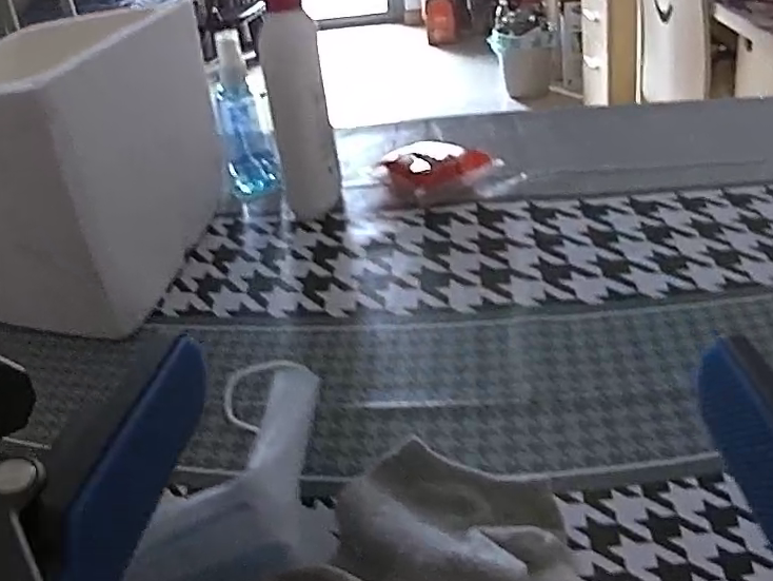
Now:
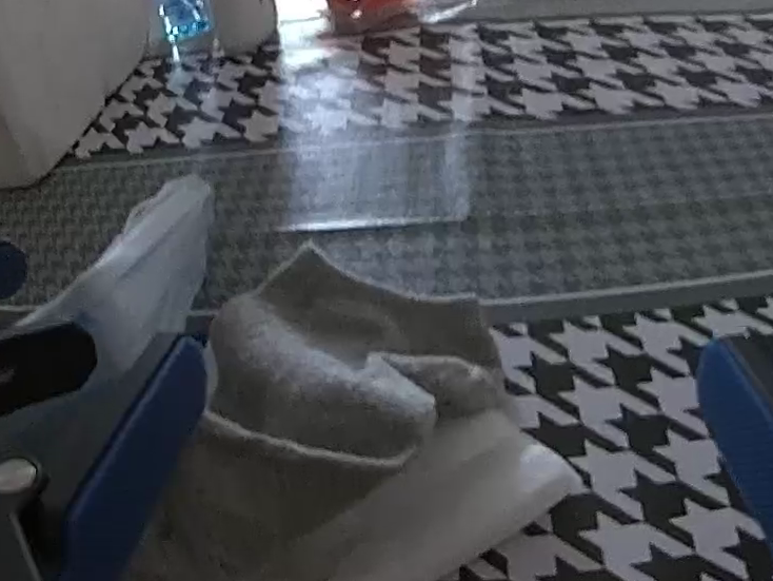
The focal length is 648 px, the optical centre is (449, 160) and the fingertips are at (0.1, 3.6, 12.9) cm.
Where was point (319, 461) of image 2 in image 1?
out of view
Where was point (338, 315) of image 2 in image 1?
[438, 494]
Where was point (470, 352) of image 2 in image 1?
[543, 521]
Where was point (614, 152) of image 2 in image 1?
[652, 336]
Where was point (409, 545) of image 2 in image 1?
out of view
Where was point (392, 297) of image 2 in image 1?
[481, 479]
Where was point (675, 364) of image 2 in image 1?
[699, 522]
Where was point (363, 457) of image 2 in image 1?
out of view
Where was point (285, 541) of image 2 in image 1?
out of view
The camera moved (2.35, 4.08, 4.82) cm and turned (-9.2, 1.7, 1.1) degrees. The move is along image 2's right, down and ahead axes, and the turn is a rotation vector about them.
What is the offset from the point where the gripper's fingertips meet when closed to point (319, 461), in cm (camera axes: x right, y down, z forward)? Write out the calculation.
In image 1: out of view, so can't triangulate
Depth by eye ≈ 12.6 cm
Right of the camera ≈ -2.8 cm
Down from the camera ≈ 6.4 cm
Offset = (right, down, depth) − fingertips = (-2.8, 6.4, 12.6) − (0.1, 3.6, 12.9) = (-2.9, 2.8, -0.3) cm
Is that point where the fingertips would close? no
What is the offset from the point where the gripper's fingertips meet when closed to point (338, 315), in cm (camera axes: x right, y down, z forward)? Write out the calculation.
In image 1: (438, 494)
Lens distortion: noticeable, but triangulation still works here
Corrected for the turn = (438, 494) rotated by (9.2, -1.7, -1.1) degrees = (425, 372)
Shift in x = 425 − 338 = 87 px
Pixels from centre = 425 − 449 = -24 px
Depth = (focal length × move right − pixels from centre × move ahead) ÷ shift = (648 × 2.35 − (-24) × 4.82) ÷ 87 = (1522.8 − (-115.68)) ÷ 87 = 1638.48 ÷ 87 = 18.8 cm
Right of the camera ≈ -3.3 cm
Down from the camera ≈ 4.7 cm
Offset = (right, down, depth) − fingertips = (-3.3, 4.7, 18.8) − (0.1, 3.6, 12.9) = (-3.4, 1.1, 5.9) cm
Is that point where the fingertips would close? no
